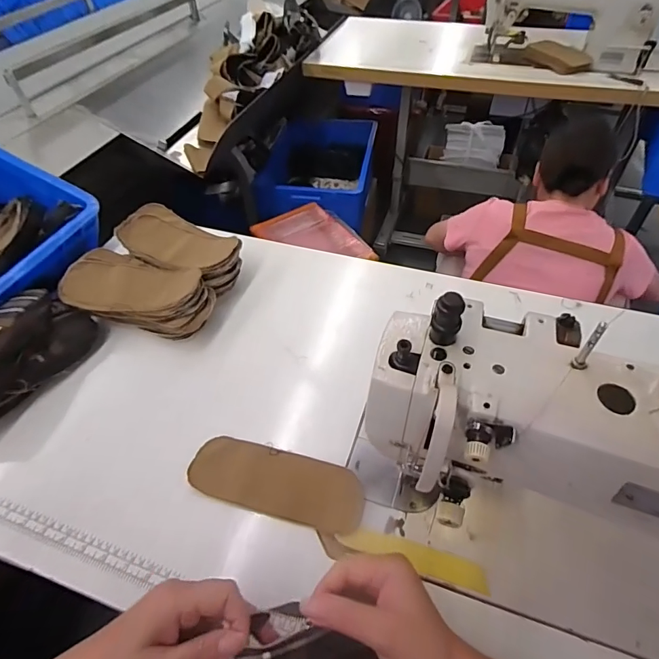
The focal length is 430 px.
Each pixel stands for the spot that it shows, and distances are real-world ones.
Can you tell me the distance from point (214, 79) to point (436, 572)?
1.266m

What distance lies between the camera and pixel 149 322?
22.54 inches

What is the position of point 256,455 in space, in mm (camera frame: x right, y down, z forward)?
(-81, 139, 474)

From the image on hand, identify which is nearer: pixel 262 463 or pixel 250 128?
pixel 262 463

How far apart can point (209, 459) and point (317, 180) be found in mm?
1327

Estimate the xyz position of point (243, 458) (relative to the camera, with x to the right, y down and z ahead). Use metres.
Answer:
(-0.093, 0.141, 0.470)

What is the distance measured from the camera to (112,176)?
1286mm

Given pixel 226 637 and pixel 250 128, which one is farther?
pixel 250 128

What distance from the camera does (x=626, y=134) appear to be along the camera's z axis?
45.85 inches

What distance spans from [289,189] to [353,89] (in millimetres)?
377

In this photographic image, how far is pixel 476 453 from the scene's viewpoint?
0.254 metres

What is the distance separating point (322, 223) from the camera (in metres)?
1.251

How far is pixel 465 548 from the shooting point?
1.360ft

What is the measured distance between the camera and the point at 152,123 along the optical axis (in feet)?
3.827

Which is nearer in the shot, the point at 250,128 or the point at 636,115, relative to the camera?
the point at 636,115

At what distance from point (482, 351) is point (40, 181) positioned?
2.336ft

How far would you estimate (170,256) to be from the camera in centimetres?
65.1

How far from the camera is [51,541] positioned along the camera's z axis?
0.427 m

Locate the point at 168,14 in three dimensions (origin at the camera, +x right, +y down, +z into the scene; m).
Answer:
(-0.485, -0.951, 1.290)

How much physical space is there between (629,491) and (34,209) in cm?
81.3

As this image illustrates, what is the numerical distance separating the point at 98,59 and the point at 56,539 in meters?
1.176

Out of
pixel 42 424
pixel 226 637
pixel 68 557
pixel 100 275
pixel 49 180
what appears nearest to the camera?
pixel 226 637

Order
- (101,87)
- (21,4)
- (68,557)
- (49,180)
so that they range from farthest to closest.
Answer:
(21,4), (101,87), (49,180), (68,557)
